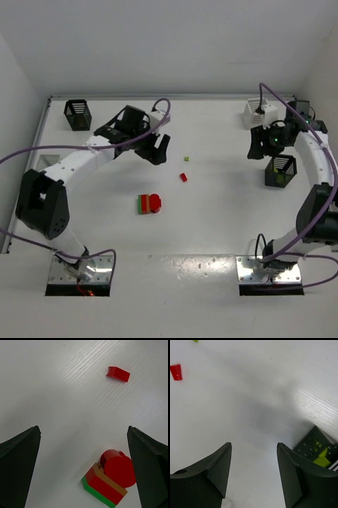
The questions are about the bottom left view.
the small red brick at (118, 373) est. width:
1.9 cm
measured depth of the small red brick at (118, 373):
28.1 cm
